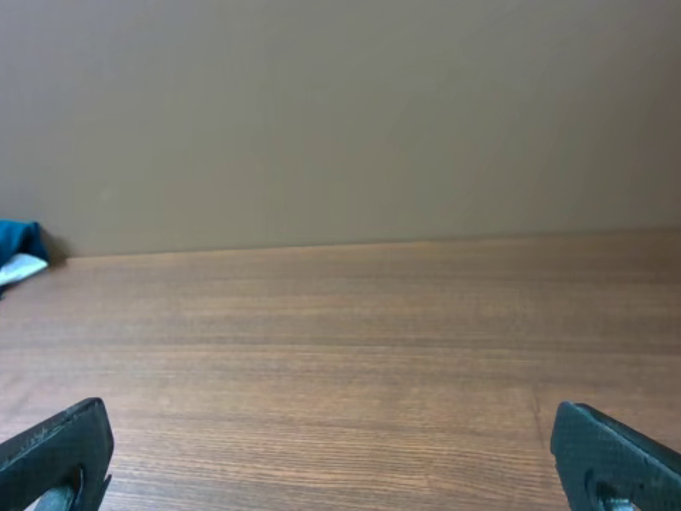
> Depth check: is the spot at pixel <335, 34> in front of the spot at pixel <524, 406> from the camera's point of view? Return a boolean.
false
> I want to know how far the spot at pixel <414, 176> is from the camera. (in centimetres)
58.4cm
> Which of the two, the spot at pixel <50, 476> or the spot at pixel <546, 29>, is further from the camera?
the spot at pixel <546, 29>
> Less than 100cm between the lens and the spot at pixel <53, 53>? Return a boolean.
true
